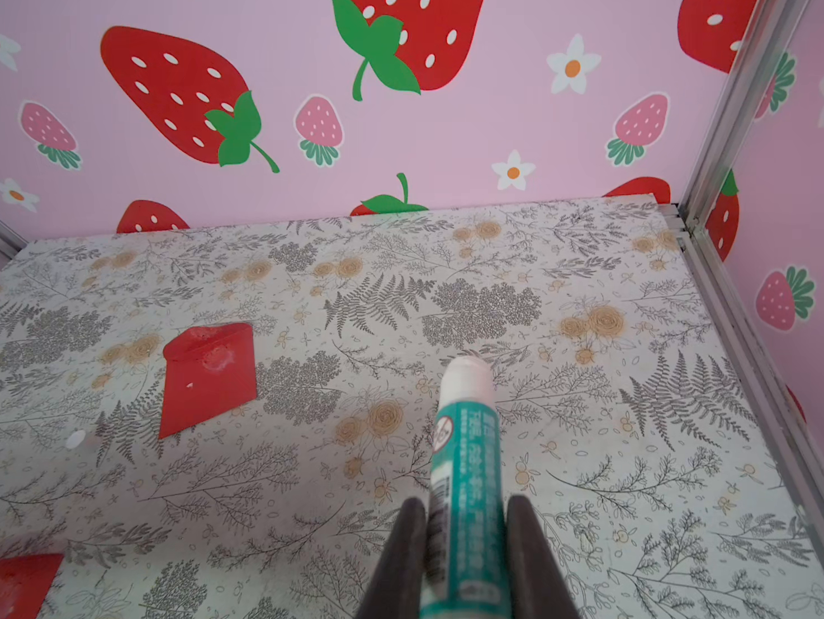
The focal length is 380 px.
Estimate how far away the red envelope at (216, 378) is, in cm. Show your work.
Actual size ≈ 11.3 cm
Opposite edges: (165, 383), (256, 375)
Size in pixels = √((256 − 165)² + (383 − 375)²) = 91 px
Depth = focal length × actual size ÷ size in pixels = 380 × 11.3 ÷ 91 = 47.2 cm
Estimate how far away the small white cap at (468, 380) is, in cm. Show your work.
Actual size ≈ 1.5 cm
Opposite edges: (441, 382), (492, 380)
Size in pixels = √((492 − 441)² + (382 − 380)²) = 51 px
Depth = focal length × actual size ÷ size in pixels = 380 × 1.5 ÷ 51 = 11.2 cm
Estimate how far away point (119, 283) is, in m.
0.58
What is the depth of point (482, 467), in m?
0.09
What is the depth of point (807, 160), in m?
0.36
